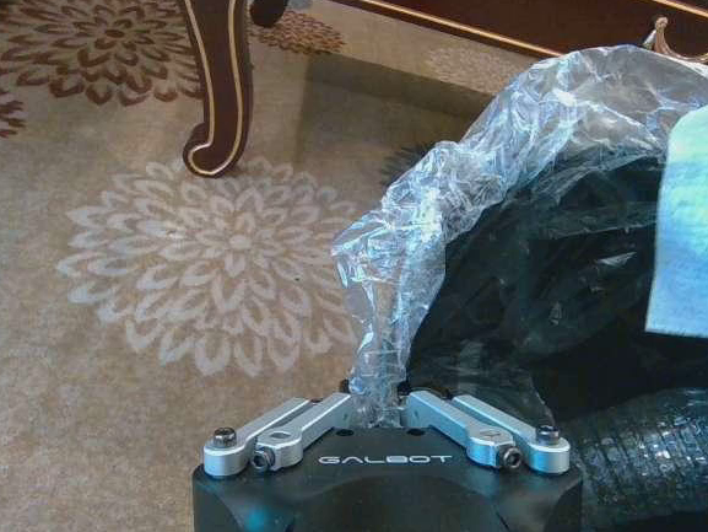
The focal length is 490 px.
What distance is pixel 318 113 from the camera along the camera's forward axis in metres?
1.036

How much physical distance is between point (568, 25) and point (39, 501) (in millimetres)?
793

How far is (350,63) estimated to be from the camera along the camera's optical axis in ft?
4.172

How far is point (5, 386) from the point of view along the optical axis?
1.563 ft

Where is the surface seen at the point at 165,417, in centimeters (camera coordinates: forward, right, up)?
(49.7, -19.8, -15.8)

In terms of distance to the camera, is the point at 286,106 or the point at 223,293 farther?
the point at 286,106

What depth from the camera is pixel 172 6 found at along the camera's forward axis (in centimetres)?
123.1

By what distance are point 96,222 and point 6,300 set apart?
0.523 ft

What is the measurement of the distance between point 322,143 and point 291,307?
1.418ft

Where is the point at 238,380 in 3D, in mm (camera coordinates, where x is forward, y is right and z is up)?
(551, -133, -131)

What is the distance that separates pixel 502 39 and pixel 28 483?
0.732m

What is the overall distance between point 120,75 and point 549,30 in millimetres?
775

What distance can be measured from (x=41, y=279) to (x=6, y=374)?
13.3 cm

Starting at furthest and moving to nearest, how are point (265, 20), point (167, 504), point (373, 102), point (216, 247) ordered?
point (265, 20) > point (373, 102) > point (216, 247) > point (167, 504)

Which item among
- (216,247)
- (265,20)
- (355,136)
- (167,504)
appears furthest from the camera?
(265,20)

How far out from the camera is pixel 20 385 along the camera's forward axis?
48.1 cm

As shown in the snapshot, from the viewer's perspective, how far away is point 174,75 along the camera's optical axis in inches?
39.14

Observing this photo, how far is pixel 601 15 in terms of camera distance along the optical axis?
24.62 inches

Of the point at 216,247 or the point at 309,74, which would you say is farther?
the point at 309,74

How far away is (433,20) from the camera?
2.059ft

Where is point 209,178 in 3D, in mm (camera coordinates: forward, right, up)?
(791, -238, 143)

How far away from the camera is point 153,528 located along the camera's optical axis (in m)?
0.424

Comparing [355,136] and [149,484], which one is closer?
[149,484]
